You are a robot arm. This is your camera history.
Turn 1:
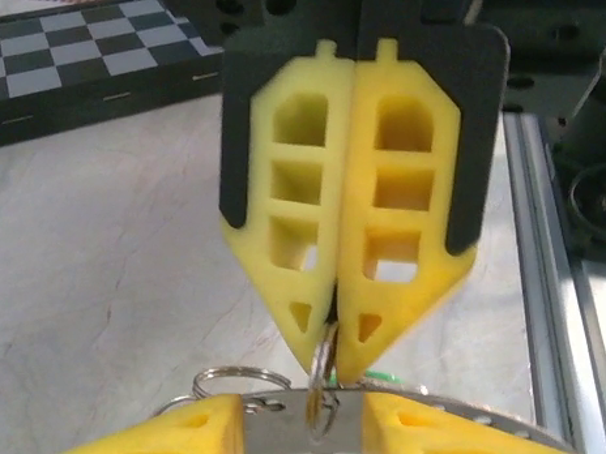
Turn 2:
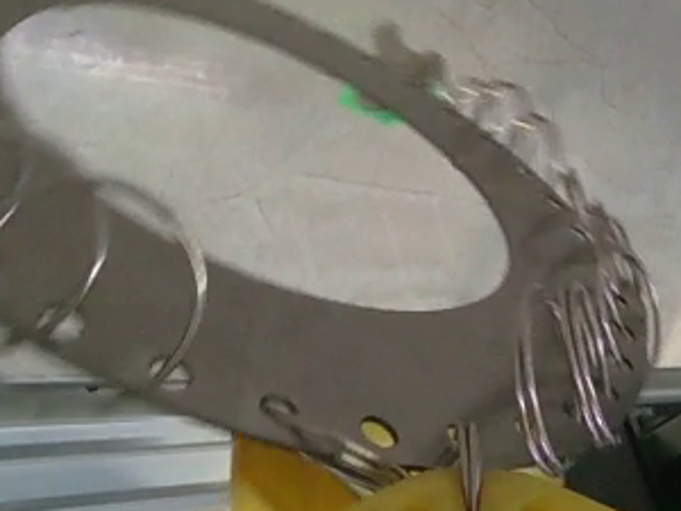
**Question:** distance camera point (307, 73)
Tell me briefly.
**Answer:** I'd say 11.0 inches.

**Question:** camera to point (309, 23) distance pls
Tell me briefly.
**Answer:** Roughly 10.2 inches from the viewpoint.

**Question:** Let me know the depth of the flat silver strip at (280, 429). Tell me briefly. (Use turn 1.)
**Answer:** About 4.0 inches.

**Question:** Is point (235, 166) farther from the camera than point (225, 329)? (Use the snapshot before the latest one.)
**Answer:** no

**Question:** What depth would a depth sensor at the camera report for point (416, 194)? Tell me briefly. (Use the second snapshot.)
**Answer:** I'd say 13.1 inches.

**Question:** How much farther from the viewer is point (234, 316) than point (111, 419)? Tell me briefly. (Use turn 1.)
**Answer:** by 1.8 inches

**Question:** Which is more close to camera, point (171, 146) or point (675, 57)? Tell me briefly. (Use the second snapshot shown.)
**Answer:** Going with point (171, 146).

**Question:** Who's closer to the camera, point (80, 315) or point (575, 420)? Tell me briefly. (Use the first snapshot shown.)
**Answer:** Point (575, 420), it seems.

